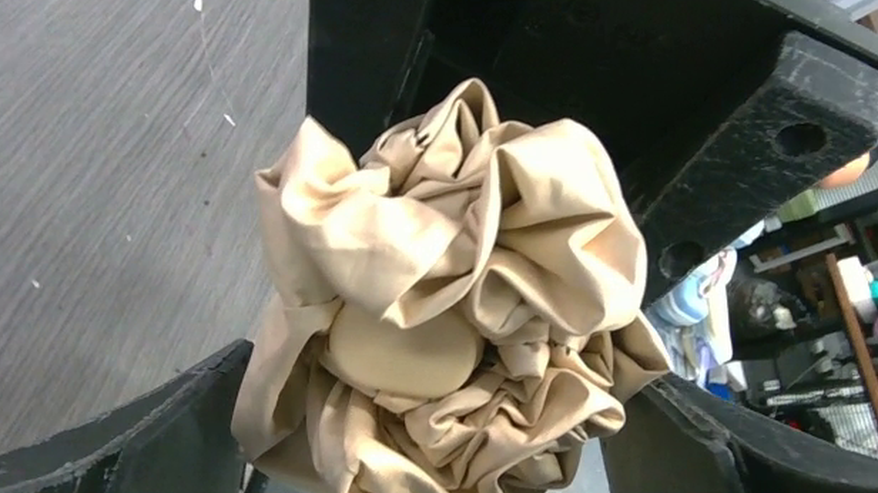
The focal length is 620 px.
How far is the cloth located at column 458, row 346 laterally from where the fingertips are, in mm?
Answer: Right 5 mm.
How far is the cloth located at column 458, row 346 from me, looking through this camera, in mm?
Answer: ~89 mm.
